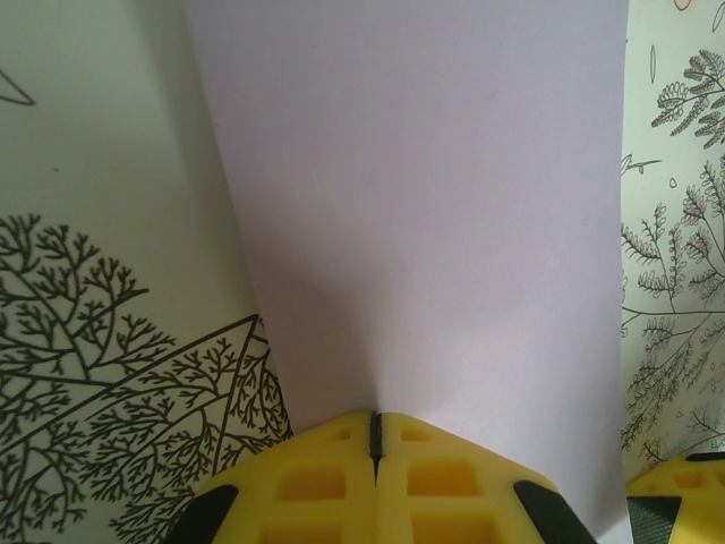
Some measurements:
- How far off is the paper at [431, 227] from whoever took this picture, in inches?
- 3.5 in or so.
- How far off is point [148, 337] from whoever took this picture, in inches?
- 2.7 in or so.
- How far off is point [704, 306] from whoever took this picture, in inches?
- 6.1 in or so.
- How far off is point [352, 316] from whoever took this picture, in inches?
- 3.3 in or so.
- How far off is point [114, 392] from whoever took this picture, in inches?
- 2.7 in or so.
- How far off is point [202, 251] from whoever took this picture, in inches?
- 2.7 in or so.
